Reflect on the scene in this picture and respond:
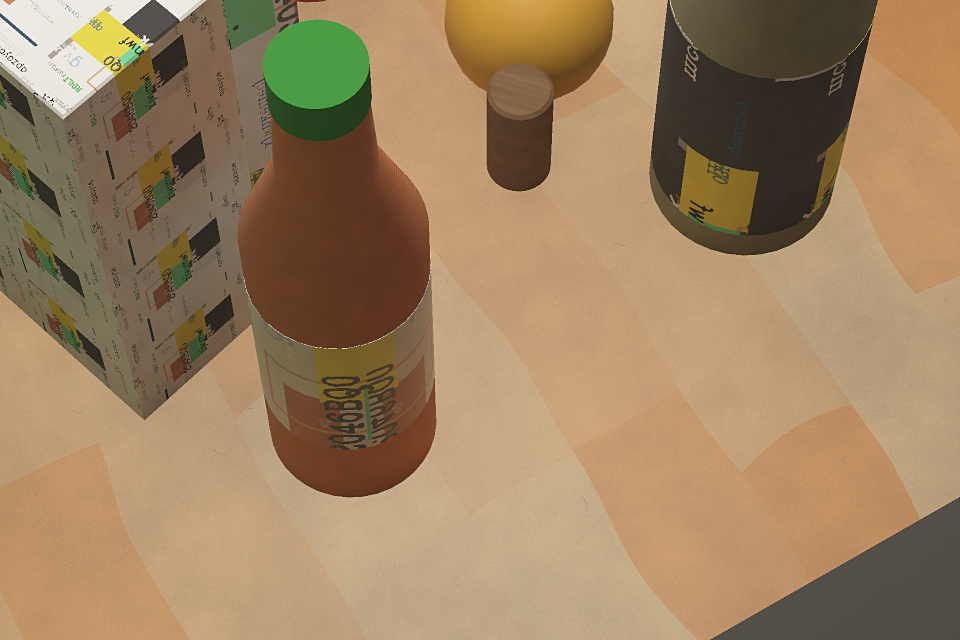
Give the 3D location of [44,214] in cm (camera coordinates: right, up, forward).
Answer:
(-14.1, 3.4, 82.8)

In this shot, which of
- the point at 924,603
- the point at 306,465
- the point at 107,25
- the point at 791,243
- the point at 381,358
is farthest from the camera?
the point at 791,243

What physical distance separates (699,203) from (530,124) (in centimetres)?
6.8

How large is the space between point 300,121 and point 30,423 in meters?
0.250

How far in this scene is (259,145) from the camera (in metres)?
0.932

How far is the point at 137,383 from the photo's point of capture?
35.28 inches

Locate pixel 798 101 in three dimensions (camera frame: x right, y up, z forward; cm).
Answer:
(10.7, 7.4, 86.2)

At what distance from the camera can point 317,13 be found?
100.4 centimetres

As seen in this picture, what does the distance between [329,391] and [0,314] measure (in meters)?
0.170

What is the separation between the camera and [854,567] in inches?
15.34

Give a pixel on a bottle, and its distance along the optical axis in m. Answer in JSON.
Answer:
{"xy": [337, 275], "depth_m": 0.775}

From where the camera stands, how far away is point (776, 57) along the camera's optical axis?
2.745 feet

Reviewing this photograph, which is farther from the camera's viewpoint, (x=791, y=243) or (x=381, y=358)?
(x=791, y=243)

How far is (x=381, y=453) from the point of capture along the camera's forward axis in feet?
2.889

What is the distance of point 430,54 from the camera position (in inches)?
39.18

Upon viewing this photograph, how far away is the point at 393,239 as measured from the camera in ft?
2.551

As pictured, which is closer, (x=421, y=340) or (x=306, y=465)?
(x=421, y=340)

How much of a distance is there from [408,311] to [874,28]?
28.5 centimetres
